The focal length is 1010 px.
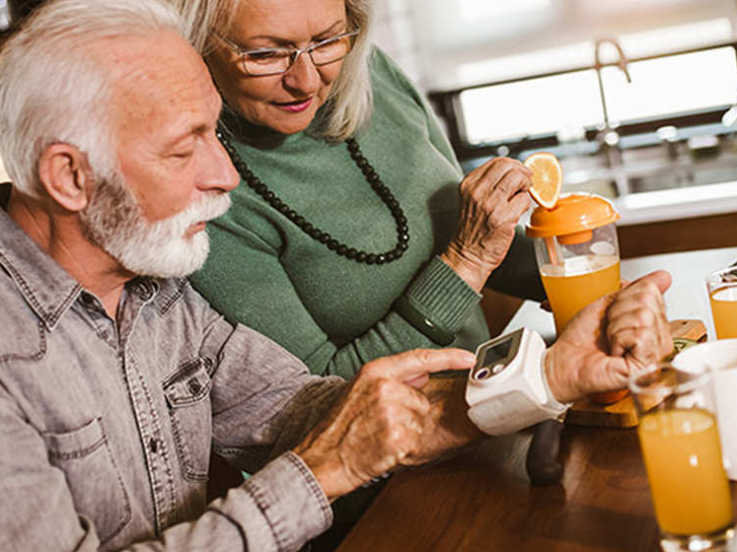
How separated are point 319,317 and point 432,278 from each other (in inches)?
8.1

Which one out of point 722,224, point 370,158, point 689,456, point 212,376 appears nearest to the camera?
point 689,456

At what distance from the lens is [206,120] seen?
1.29 m

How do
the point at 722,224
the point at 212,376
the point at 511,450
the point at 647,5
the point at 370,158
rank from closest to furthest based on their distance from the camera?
the point at 511,450 < the point at 212,376 < the point at 370,158 < the point at 722,224 < the point at 647,5

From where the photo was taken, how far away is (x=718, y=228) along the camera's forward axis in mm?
2988

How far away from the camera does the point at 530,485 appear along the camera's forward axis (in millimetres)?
1124

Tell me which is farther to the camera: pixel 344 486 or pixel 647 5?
pixel 647 5

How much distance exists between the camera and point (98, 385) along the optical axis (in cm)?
126

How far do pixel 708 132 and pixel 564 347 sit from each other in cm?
248

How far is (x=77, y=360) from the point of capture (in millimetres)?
1244

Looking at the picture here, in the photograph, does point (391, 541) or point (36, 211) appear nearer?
point (391, 541)

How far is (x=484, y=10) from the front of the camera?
3.88 m

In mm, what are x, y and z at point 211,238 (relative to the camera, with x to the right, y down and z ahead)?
(-244, -59, 1573)

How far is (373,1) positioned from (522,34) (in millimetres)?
2223

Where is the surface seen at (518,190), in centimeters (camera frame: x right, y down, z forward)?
(25, -14, 166)

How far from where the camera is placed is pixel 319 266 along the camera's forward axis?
1.67 m

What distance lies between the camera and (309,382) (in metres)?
1.47

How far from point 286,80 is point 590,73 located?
245 cm

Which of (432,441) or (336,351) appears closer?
(432,441)

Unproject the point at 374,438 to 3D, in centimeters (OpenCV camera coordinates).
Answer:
(1, 20, 123)

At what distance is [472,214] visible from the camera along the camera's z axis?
167 centimetres

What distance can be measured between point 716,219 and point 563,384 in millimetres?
1945

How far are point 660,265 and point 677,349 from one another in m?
0.59
